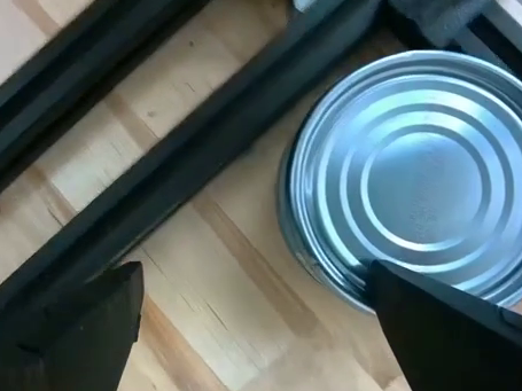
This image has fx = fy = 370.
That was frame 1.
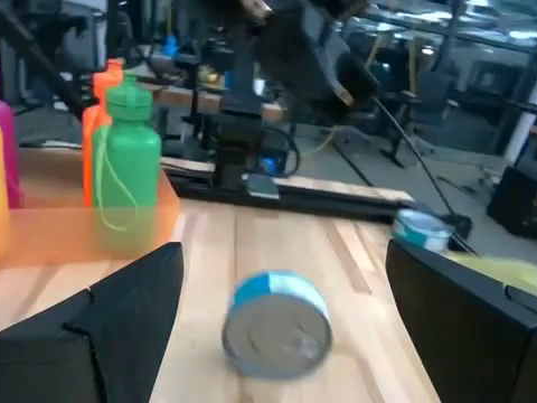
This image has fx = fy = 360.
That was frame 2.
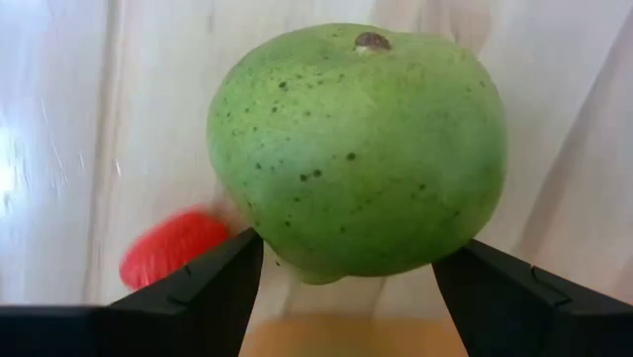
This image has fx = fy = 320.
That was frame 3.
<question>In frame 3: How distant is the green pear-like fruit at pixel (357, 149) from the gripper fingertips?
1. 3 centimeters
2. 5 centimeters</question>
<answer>2</answer>
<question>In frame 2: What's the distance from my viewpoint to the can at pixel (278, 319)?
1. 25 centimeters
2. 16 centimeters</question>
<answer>1</answer>
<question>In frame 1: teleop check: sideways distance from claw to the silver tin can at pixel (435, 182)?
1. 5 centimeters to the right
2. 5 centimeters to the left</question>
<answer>1</answer>
